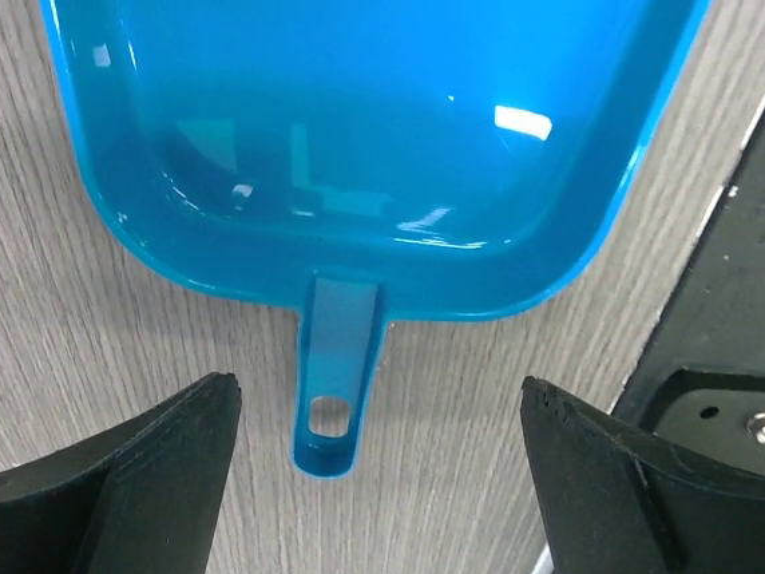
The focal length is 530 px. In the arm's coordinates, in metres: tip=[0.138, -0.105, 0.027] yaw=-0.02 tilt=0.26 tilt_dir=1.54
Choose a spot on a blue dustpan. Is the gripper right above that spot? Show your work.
Blue dustpan: at (359, 166)
Spot straight below the gripper: (380, 346)
Gap right in the image ~ -0.005 m
Gap up in the image ~ 0.058 m
Image right, in the arm's axes = (cos(yaw), sin(yaw)) = (cos(-0.02), sin(-0.02)) = (1.000, -0.020)
Image up, in the arm's axes = (-sin(yaw), cos(yaw)) = (0.020, 1.000)
Move = gap right * image right + gap up * image up = -0.005 * (1.000, -0.020) + 0.058 * (0.020, 1.000) = (-0.004, 0.058) m
New position = tip + move = (0.138, -0.105) + (-0.004, 0.058) = (0.134, -0.047) m
Length of the move = sqrt((-0.004)**2 + 0.058**2) = 0.058 m
Lined up (within 0.02 m)? 0.058 >= 0.02, so no
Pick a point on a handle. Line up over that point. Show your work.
Handle: at (341, 333)
Spot straight below the gripper: (380, 346)
Gap right in the image ~ -0.009 m
Gap up in the image ~ 0.020 m
Image right, in the arm's axes = (cos(yaw), sin(yaw)) = (cos(-0.02), sin(-0.02)) = (1.000, -0.020)
Image up, in the arm's axes = (-sin(yaw), cos(yaw)) = (0.020, 1.000)
Move = gap right * image right + gap up * image up = -0.009 * (1.000, -0.020) + 0.020 * (0.020, 1.000) = (-0.009, 0.020) m
New position = tip + move = (0.138, -0.105) + (-0.009, 0.020) = (0.129, -0.085) m
Length of the move = sqrt((-0.009)**2 + 0.020**2) = 0.022 m
Lined up to begin with (within 0.02 m)? 0.022 >= 0.02, so no
